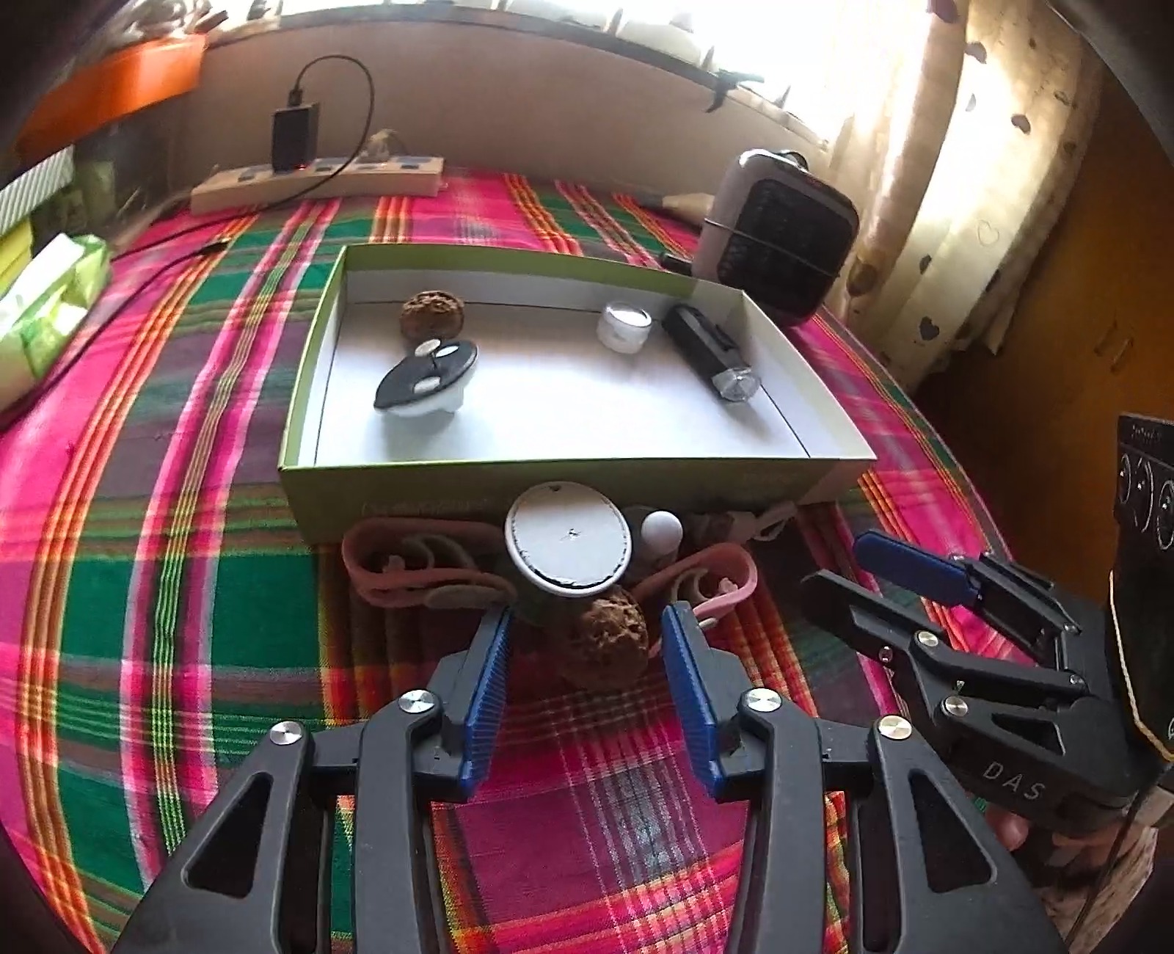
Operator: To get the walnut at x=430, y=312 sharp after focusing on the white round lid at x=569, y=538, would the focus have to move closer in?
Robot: no
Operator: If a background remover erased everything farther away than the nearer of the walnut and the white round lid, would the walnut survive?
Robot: no
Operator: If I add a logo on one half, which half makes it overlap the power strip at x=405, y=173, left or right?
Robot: left
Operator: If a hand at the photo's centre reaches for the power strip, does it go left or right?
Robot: left
